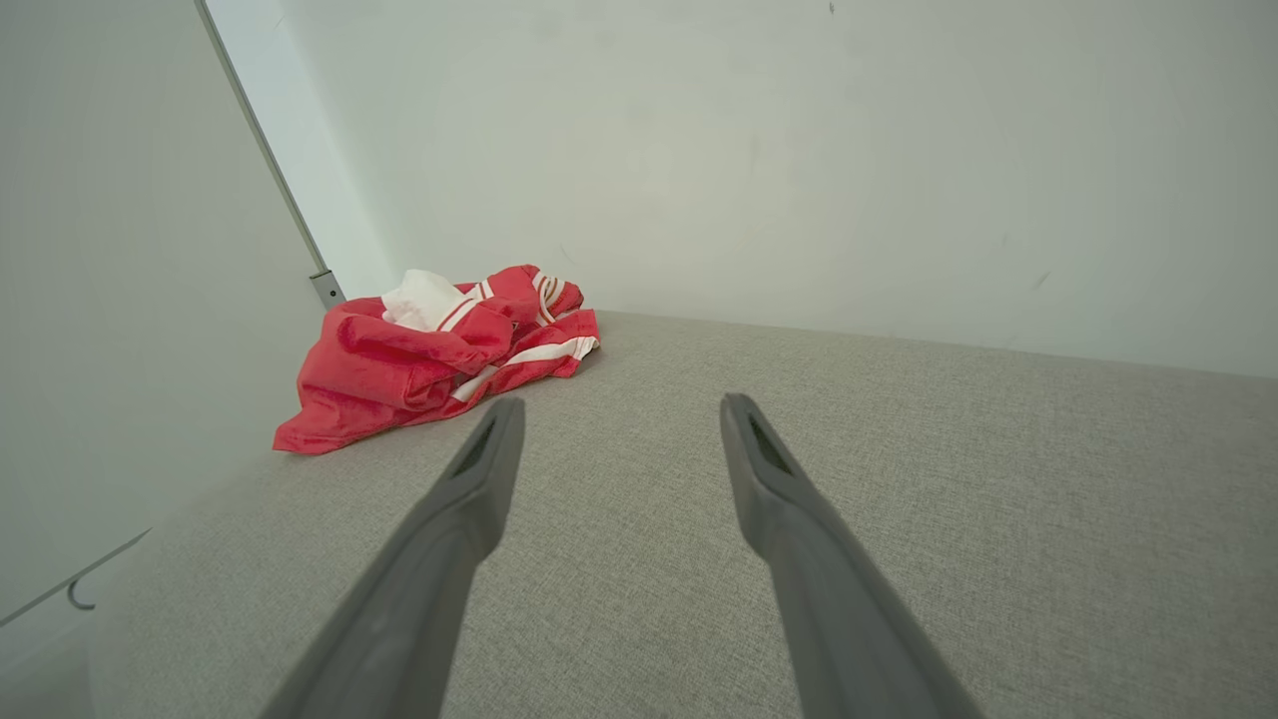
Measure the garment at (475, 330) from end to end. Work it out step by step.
Actual size ≈ 27.1 cm
Edge pixels: (298, 381), (581, 301)
Apparent size = √((581 - 298)² + (381 - 301)²) = 294 px
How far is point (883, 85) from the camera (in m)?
0.414
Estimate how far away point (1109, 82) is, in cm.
33.2
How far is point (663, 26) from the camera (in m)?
0.499
